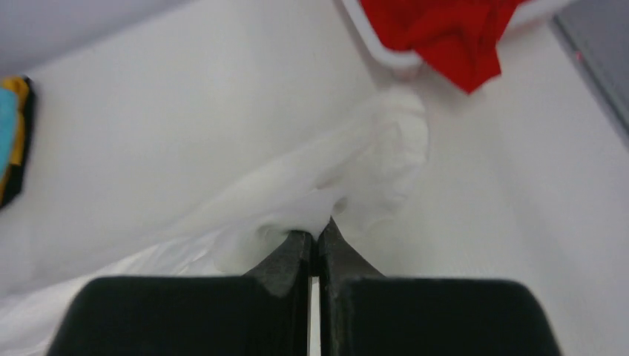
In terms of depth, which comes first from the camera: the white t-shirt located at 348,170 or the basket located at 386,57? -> the basket
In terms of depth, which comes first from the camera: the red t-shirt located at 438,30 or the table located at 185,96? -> the red t-shirt
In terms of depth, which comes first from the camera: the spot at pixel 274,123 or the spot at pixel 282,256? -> the spot at pixel 282,256
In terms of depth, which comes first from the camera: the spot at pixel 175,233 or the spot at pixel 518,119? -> the spot at pixel 518,119
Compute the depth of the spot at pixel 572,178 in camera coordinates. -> ~350mm
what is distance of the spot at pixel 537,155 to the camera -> ~365mm
